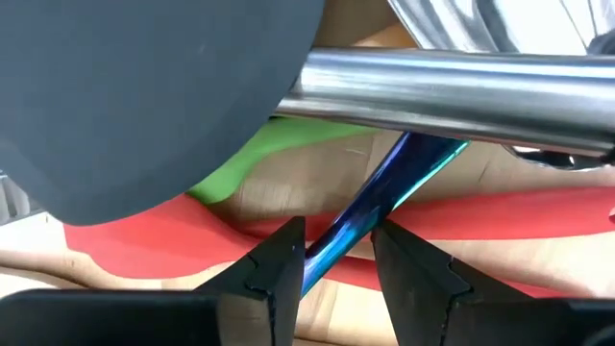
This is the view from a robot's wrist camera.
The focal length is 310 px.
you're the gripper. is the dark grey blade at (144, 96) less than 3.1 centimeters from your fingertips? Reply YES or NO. NO
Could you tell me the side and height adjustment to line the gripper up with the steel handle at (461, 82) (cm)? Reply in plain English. Slide 1.7 centimeters right and 5.2 centimeters up.
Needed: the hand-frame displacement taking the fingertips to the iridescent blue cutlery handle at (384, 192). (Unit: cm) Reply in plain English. Head 1.2 centimeters right, 2.0 centimeters up and 1.3 centimeters back.
